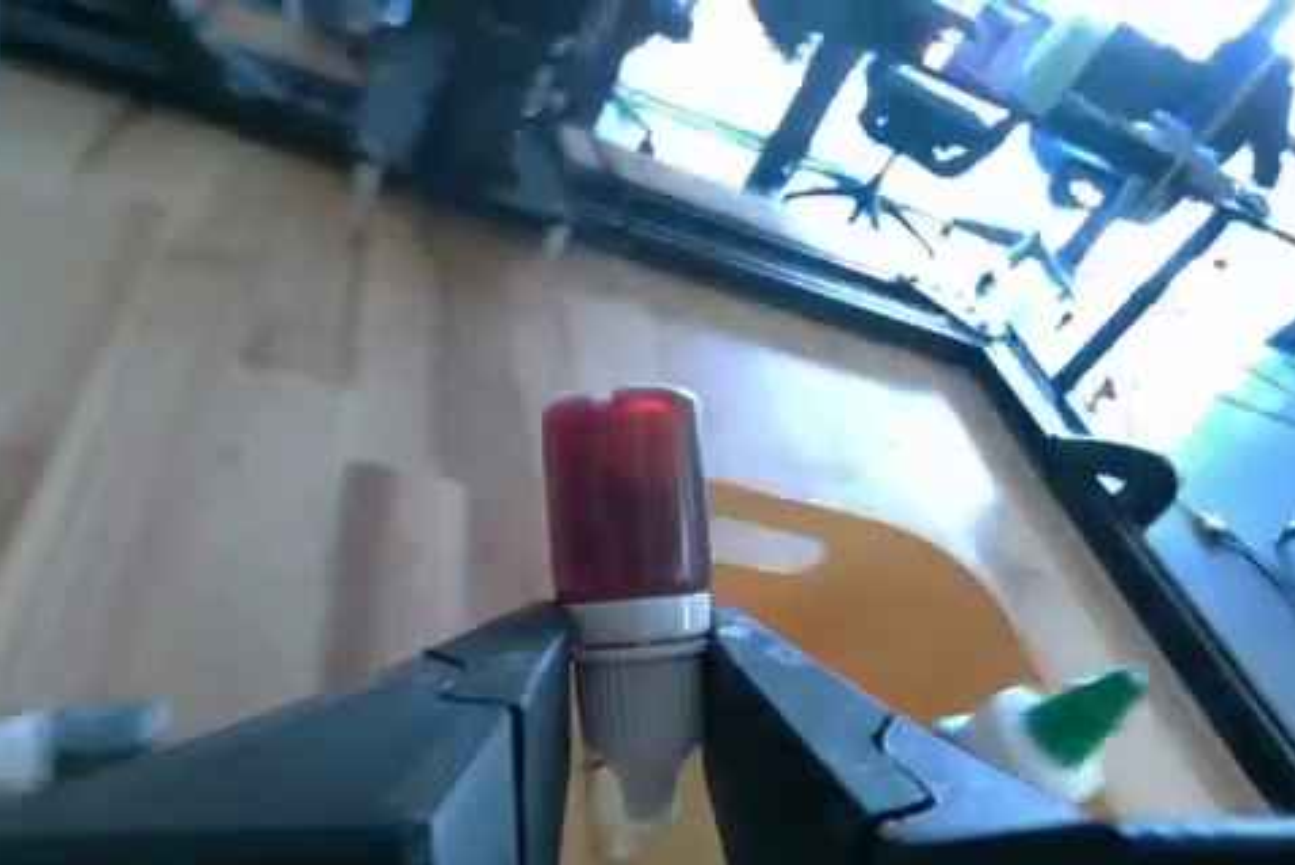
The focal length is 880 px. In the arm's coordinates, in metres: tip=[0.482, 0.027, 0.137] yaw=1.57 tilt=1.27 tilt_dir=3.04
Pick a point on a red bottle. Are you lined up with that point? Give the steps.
Red bottle: pixel (624, 516)
Where the gripper would land if lowered vertically: (645, 637)
Offset right in the image ≈ -0.010 m
Offset up in the image ≈ 0.001 m
Image right, in the arm's axes = (cos(yaw), sin(yaw)) = (cos(1.57), sin(1.57)) = (0.001, 1.000)
Image up, in the arm's axes = (-sin(yaw), cos(yaw)) = (-1.000, 0.001)
Move = offset right · image right + offset up · image up = -0.010 · (0.001, 1.000) + 0.001 · (-1.000, 0.001) = (-0.001, -0.010) m
Goal = tip + move = (0.482, 0.027) + (-0.001, -0.010) = (0.481, 0.017) m
Distance to move = √((-0.001)² + (-0.010)²) = 0.010 m
Lined up (within 0.02 m)? 0.010 < 0.02, so yes
